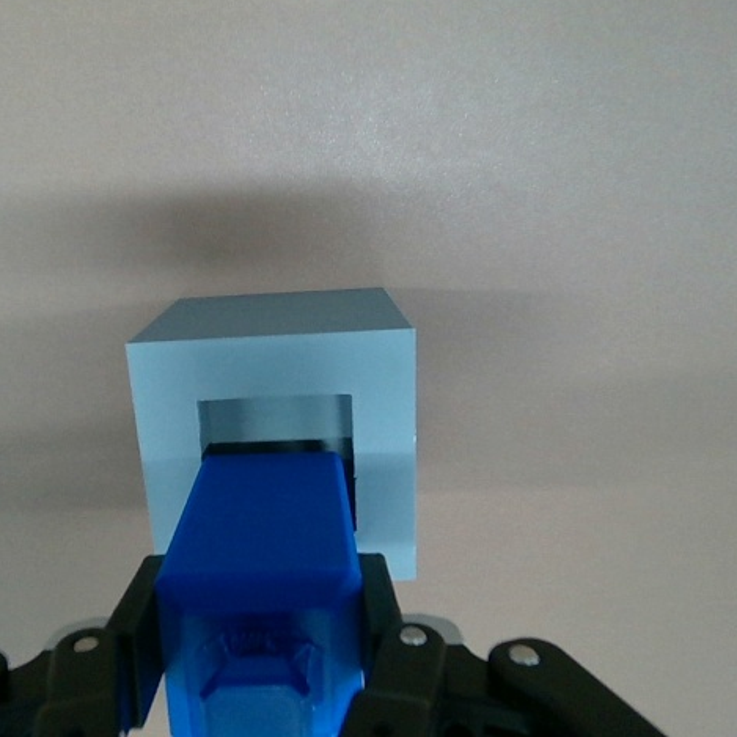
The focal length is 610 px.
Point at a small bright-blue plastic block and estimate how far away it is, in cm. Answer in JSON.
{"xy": [260, 583], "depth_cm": 12.0}
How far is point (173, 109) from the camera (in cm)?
23.6
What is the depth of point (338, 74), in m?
0.232
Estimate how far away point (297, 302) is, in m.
0.233
